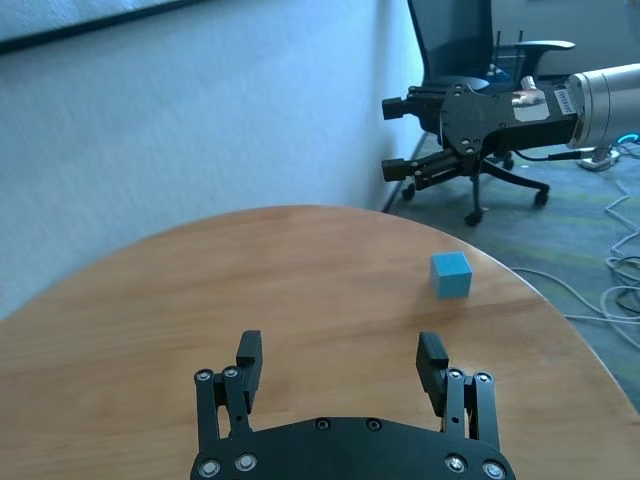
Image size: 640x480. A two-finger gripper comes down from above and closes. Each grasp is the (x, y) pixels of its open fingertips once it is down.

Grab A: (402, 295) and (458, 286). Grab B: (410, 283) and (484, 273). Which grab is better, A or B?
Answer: B

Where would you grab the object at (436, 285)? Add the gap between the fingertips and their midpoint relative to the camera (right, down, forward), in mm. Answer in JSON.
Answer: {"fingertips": [[421, 285], [476, 279]], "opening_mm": 52, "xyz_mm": [127, 37, 375]}

